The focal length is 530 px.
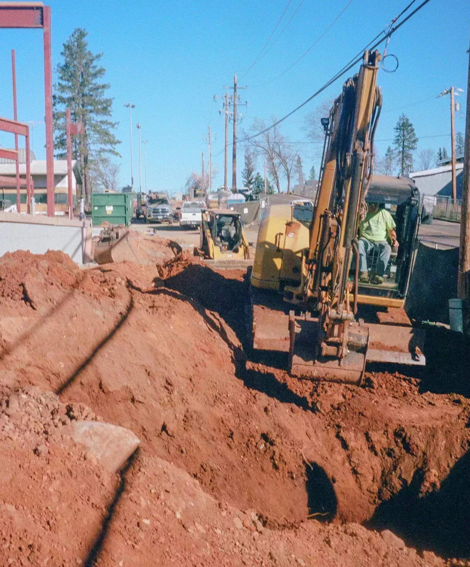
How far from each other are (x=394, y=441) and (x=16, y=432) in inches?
169

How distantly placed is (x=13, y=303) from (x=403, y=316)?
5.66 m

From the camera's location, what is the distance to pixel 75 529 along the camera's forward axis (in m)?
3.68

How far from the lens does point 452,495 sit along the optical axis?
5971 millimetres

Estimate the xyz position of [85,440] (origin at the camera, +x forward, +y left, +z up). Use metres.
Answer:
(4.66, 1.31, -1.38)

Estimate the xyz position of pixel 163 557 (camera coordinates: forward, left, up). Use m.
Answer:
(3.69, 0.50, -1.90)

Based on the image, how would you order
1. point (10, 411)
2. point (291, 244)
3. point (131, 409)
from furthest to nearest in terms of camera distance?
point (291, 244) → point (131, 409) → point (10, 411)

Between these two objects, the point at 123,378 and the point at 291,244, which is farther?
the point at 291,244

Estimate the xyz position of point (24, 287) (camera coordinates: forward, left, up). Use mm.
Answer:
(7049, 2783, -59)

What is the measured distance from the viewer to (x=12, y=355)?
5.87 meters

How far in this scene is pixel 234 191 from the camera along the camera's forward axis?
154ft

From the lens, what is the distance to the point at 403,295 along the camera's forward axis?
7.76 meters

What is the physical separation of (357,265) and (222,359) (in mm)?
2559

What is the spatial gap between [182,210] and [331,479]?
1238 inches

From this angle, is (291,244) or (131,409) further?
(291,244)

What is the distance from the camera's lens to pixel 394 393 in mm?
7664

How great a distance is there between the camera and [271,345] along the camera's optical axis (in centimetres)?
752

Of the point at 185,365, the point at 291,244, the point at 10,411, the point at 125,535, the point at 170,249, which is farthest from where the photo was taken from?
the point at 170,249

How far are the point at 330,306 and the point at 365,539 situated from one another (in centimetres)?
259

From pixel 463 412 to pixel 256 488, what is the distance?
312 cm

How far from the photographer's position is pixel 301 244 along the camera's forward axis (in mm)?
8866

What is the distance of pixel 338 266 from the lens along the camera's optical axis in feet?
21.3

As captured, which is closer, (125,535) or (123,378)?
(125,535)
